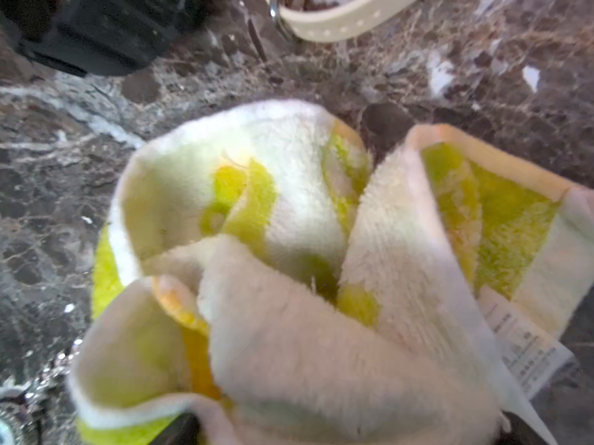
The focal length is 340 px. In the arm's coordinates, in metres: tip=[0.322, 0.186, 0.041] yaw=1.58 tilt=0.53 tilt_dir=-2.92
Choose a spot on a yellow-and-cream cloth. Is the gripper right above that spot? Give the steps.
Yellow-and-cream cloth: pixel (264, 190)
Where the gripper would land: (354, 389)
Gap right in the image ≈ -0.022 m
Gap up in the image ≈ 0.061 m
Image right, in the arm's axes = (cos(yaw), sin(yaw)) = (cos(1.58), sin(1.58)) = (-0.009, 1.000)
Image up, in the arm's axes = (-sin(yaw), cos(yaw)) = (-1.000, -0.009)
Move = gap right * image right + gap up * image up = -0.022 * (-0.009, 1.000) + 0.061 * (-1.000, -0.009) = (-0.061, -0.023) m
Target = tip + move = (0.322, 0.186) + (-0.061, -0.023) = (0.261, 0.163) m
Length of the move = sqrt((-0.061)^2 + (-0.023)^2) = 0.065 m
Lined up (within 0.02 m)? 0.065 >= 0.02, so no
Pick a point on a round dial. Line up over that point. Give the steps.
Round dial: pixel (2, 436)
Where the gripper would land: (354, 389)
Gap right in the image ≈ -0.145 m
Gap up in the image ≈ -0.025 m
Image right, in the arm's axes = (cos(yaw), sin(yaw)) = (cos(1.58), sin(1.58)) = (-0.009, 1.000)
Image up, in the arm's axes = (-sin(yaw), cos(yaw)) = (-1.000, -0.009)
Move = gap right * image right + gap up * image up = -0.145 * (-0.009, 1.000) + (-0.025) * (-1.000, -0.009) = (0.026, -0.145) m
Target = tip + move = (0.322, 0.186) + (0.026, -0.145) = (0.348, 0.041) m
Length of the move = sqrt(0.026^2 + (-0.145)^2) = 0.147 m
Lined up already (within 0.02 m)? 0.147 >= 0.02, so no
